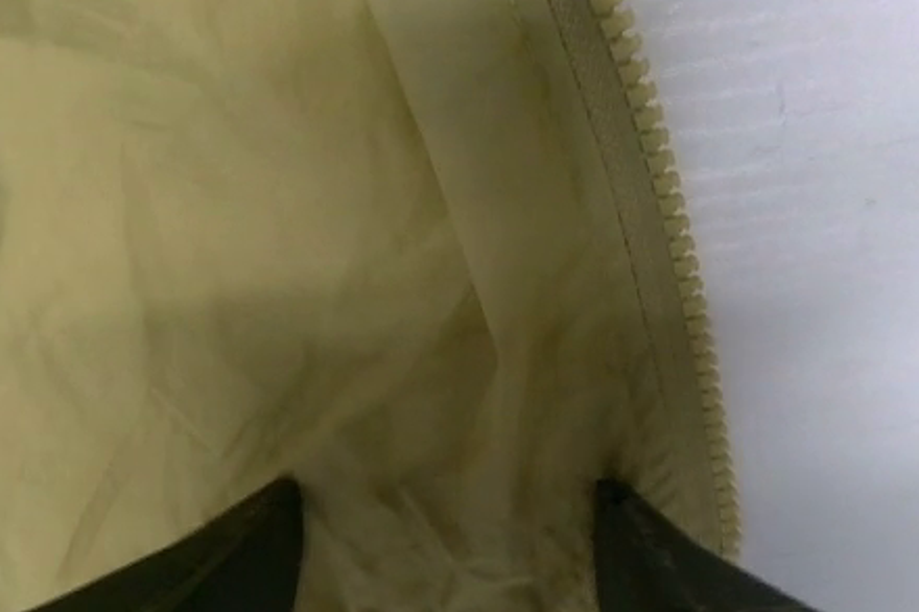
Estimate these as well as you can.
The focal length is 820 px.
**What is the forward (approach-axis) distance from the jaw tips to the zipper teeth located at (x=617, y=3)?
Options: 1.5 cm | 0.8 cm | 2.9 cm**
2.9 cm

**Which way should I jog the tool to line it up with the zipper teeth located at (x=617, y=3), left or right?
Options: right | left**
right

